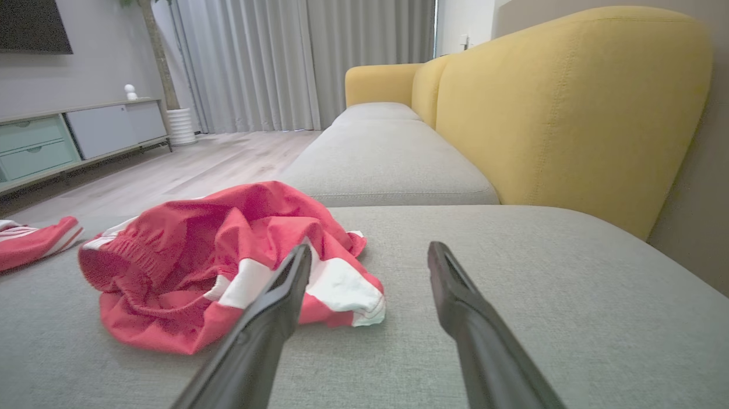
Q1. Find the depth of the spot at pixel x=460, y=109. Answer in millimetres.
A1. 1095 mm from the camera.

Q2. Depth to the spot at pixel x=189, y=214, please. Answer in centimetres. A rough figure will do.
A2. It's roughly 25 cm from the lens.

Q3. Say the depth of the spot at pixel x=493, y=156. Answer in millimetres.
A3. It's roughly 744 mm from the lens.

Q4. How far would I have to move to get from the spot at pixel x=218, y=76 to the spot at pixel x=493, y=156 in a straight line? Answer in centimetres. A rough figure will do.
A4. It comes to 382 cm.

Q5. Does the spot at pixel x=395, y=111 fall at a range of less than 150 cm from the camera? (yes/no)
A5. no

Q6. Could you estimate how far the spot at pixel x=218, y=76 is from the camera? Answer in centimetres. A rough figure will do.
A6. It's 360 cm away.

